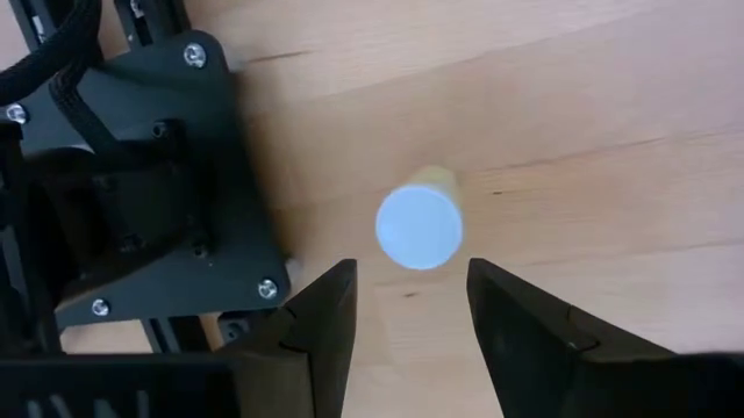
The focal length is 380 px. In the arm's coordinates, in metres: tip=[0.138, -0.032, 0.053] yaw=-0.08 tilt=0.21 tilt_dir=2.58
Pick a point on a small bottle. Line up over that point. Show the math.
Small bottle: at (420, 223)
Spot straight below the gripper: (411, 271)
Gap right in the picture ≈ 0.003 m
Gap up in the picture ≈ 0.015 m
Picture right, in the arm's axes = (cos(yaw), sin(yaw)) = (cos(-0.08), sin(-0.08)) = (0.997, -0.080)
Picture up, in the arm's axes = (-sin(yaw), cos(yaw)) = (0.080, 0.997)
Move = gap right * picture right + gap up * picture up = 0.003 * (0.997, -0.080) + 0.015 * (0.080, 0.997) = (0.004, 0.015) m
Goal = tip + move = (0.138, -0.032) + (0.004, 0.015) = (0.142, -0.017) m
Length of the move = sqrt(0.004^2 + 0.015^2) = 0.016 m
Already lined up (within 0.02 m)? 0.016 < 0.02, so yes
